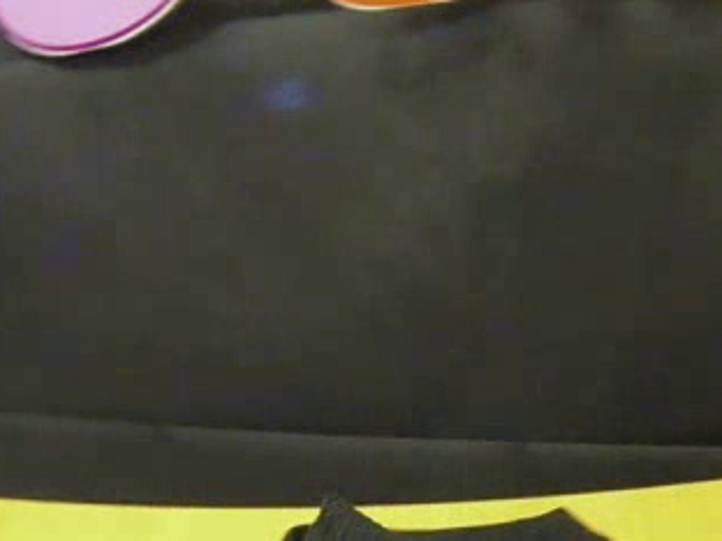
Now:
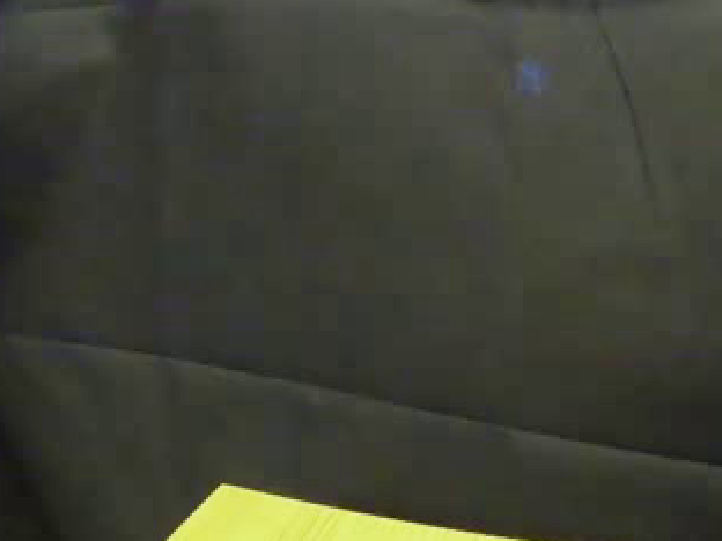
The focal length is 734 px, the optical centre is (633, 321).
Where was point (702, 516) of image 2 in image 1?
[342, 483]
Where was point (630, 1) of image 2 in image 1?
[181, 44]
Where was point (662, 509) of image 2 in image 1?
[308, 480]
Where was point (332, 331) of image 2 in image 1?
[26, 364]
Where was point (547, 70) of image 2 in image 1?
[125, 116]
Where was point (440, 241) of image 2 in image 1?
[80, 274]
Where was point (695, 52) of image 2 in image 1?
[225, 77]
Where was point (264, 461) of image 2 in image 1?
out of view
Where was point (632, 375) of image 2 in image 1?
[242, 364]
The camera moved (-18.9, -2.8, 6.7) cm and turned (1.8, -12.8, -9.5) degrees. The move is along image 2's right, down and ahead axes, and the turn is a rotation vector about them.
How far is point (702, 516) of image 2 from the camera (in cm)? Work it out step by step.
Same point in image 1: (342, 483)
Lens distortion: too large to triangulate
Depth ≈ 54.2 cm
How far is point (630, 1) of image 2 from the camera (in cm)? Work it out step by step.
Same point in image 1: (181, 44)
Lens distortion: too large to triangulate
Depth ≈ 42.4 cm
